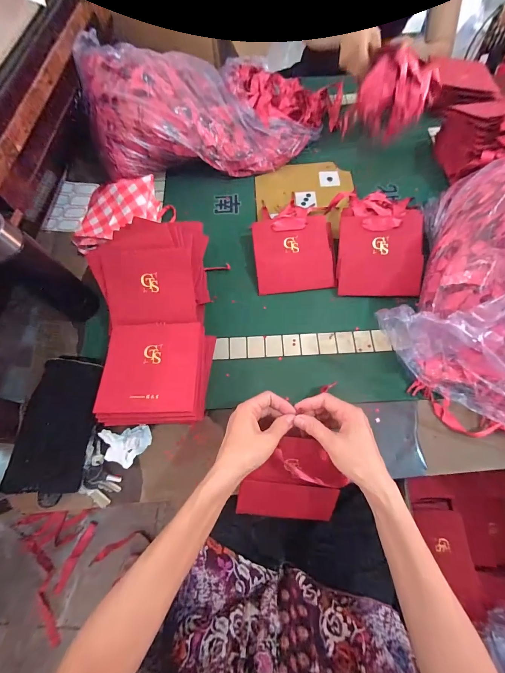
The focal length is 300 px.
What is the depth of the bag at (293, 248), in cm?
56.5
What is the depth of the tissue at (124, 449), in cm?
45.1
